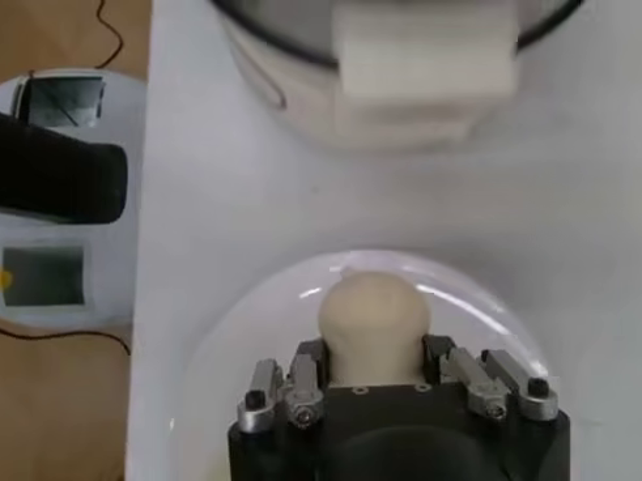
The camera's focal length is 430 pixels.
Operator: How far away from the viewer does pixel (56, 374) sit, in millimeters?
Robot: 1099 millimeters.
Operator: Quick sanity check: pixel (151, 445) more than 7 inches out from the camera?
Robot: Yes.
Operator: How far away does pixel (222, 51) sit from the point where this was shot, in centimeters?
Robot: 41.7 centimeters.
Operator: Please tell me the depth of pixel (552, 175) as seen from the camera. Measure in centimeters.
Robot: 38.1 centimeters.
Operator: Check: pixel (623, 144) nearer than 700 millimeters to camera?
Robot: Yes.
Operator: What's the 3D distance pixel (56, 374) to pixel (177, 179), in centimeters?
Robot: 95.6 centimeters.
